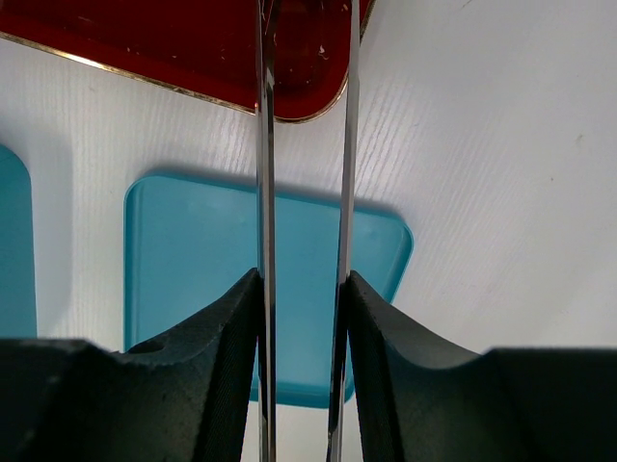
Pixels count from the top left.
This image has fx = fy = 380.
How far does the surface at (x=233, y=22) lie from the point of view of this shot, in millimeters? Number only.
191

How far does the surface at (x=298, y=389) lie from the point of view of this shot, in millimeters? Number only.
323

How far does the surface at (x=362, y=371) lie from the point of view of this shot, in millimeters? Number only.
101

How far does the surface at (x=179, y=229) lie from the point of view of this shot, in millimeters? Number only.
246

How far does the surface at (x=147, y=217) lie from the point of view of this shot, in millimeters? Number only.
240

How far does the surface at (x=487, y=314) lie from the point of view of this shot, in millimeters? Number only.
299

